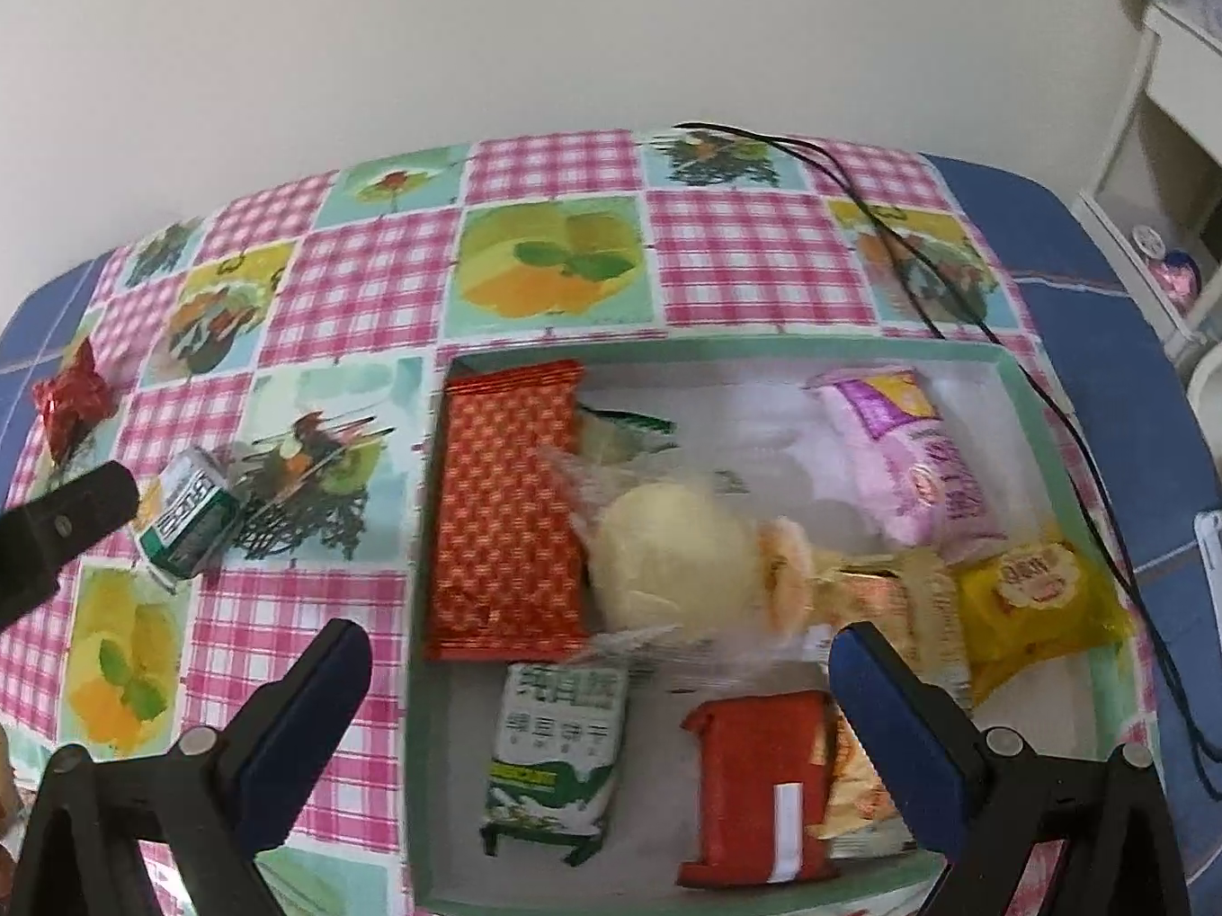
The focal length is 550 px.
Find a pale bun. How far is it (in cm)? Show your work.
Location: (666, 556)
Opposite edges: (589, 562), (759, 552)
Size in pixels = sqrt((759 - 589)**2 + (562 - 552)**2) = 170 px
Physical size ~ 5.8 cm
Depth = focal length * physical size / size in pixels = 550 * 5.8 / 170 = 18.8 cm
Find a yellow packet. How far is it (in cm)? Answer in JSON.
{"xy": [1035, 609], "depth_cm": 15.0}
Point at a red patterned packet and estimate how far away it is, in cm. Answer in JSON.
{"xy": [505, 511], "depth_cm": 20.1}
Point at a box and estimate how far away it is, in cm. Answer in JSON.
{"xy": [1026, 402], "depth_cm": 21.9}
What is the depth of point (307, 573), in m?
0.226
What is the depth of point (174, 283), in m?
0.339
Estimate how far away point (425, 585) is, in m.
0.195
